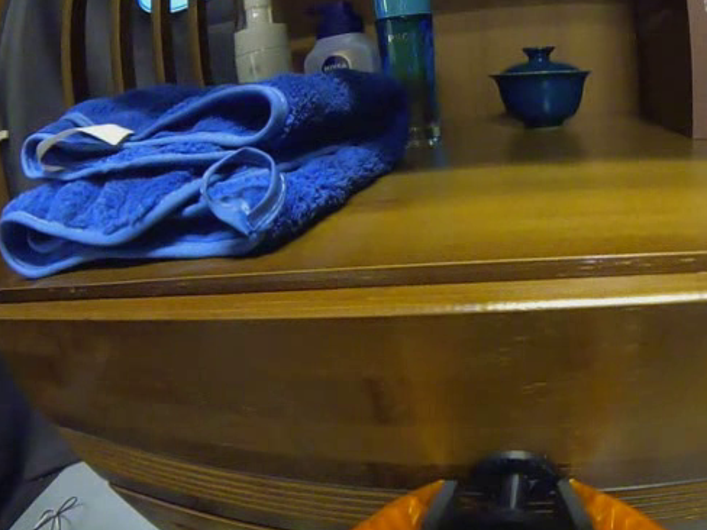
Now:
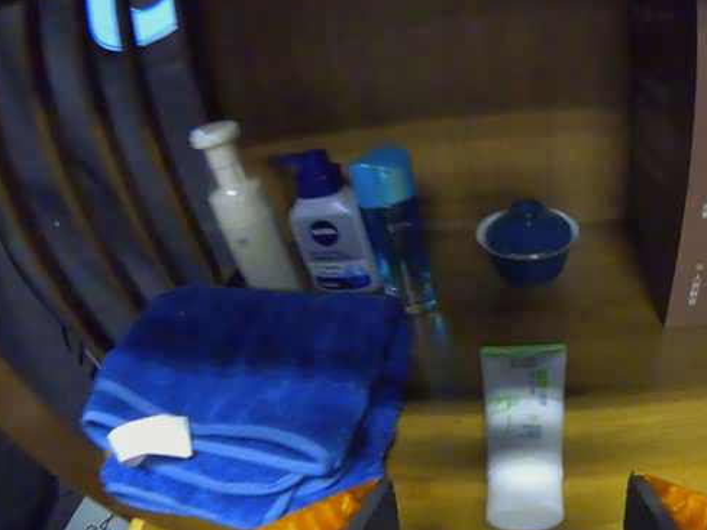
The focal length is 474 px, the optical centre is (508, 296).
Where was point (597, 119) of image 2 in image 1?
[603, 12]
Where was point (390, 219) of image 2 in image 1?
[402, 28]
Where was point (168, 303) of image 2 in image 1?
[166, 88]
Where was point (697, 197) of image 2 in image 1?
[697, 0]
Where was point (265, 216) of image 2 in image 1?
[281, 60]
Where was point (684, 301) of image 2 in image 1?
out of view
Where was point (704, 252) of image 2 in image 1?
out of view
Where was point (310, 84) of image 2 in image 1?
out of view
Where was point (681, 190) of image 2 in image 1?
out of view
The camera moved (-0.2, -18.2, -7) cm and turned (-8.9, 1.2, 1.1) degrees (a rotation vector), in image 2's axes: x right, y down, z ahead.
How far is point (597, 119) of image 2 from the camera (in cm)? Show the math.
Match in image 1: (603, 12)
Lens distortion: too large to triangulate
Depth by eye: about 38.6 cm
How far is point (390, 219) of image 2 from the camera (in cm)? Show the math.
Match in image 1: (402, 28)
Lens distortion: too large to triangulate
Depth by eye: about 29.7 cm
